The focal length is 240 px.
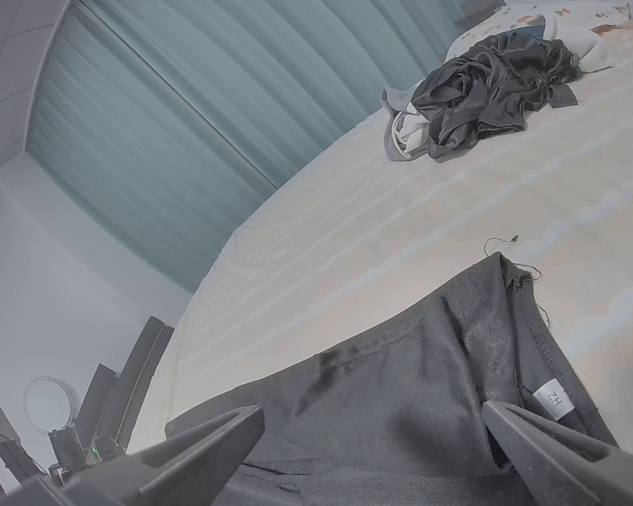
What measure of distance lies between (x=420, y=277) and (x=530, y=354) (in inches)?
4.56

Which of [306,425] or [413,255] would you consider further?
[413,255]

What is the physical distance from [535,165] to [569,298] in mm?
162

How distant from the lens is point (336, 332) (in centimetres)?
23.3

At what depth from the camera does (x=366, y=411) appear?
0.136 meters

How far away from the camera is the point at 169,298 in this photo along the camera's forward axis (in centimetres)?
239.8

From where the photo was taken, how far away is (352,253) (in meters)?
0.314

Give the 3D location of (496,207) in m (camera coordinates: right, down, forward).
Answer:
(0.163, -0.048, 0.183)

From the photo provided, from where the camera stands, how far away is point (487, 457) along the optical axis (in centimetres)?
6.5

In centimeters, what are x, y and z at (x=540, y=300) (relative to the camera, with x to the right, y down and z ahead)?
(13.9, 2.6, 10.7)

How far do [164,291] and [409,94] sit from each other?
2.771m

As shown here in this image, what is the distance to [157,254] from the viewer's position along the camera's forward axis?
230.4 centimetres

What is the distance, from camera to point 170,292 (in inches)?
95.75

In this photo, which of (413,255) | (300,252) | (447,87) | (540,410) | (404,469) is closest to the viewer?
(540,410)

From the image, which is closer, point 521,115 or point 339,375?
point 339,375

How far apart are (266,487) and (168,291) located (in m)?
2.759

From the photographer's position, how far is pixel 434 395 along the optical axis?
0.108m

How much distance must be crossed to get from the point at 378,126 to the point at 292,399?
85.4cm

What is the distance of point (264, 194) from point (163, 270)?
1.525 metres

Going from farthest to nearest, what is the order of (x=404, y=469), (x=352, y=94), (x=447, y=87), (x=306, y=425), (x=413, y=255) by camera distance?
(x=352, y=94) > (x=447, y=87) > (x=413, y=255) > (x=306, y=425) > (x=404, y=469)

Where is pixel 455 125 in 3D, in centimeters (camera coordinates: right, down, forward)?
(18.1, -18.5, 28.2)

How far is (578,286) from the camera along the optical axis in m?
0.092
